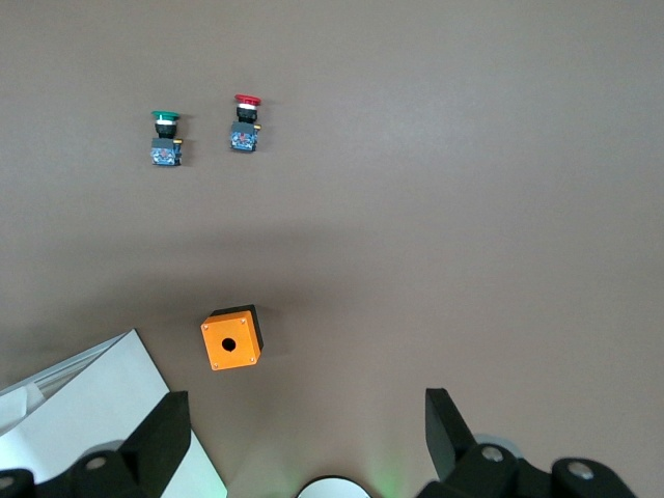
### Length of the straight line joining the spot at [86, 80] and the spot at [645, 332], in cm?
98.1 cm

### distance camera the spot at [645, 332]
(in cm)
66.7 cm

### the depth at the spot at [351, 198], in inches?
24.8 in

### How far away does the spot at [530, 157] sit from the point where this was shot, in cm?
61.2 cm

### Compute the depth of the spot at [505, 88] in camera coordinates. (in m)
0.593 m

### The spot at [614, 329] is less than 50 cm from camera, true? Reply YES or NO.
NO

